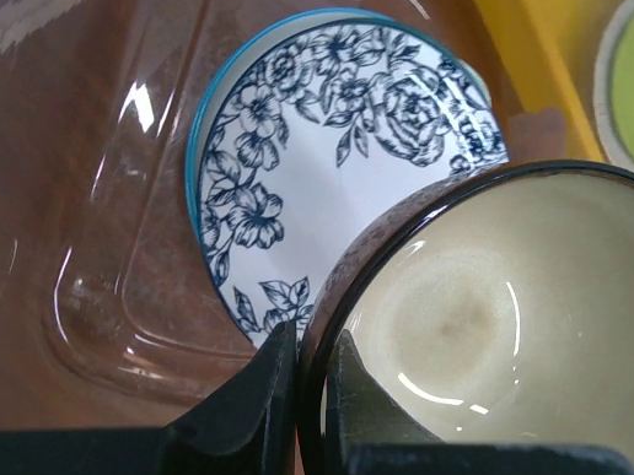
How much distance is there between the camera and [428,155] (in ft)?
1.036

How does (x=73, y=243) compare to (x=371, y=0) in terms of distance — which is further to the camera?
(x=371, y=0)

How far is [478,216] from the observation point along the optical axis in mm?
151

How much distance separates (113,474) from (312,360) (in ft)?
0.269

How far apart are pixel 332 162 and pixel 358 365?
194 millimetres

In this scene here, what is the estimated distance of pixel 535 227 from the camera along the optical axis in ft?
0.503

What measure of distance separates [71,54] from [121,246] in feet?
0.396

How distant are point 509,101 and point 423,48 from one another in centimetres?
14.0

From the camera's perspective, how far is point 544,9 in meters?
0.402

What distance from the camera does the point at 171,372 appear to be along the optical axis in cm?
33.3

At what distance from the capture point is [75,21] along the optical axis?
0.304m

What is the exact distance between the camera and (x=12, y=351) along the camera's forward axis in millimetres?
305

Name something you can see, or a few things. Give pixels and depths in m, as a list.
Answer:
- bowl (519,317): 0.173 m
- blue-rimmed flowered plate (310,169): 0.281 m

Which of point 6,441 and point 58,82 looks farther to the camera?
point 58,82

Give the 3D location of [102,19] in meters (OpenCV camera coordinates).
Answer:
(-0.133, -0.135, 0.308)

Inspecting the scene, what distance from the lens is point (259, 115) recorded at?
264 mm

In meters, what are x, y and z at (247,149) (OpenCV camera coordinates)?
(-0.037, -0.047, 0.262)

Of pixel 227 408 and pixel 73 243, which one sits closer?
pixel 227 408
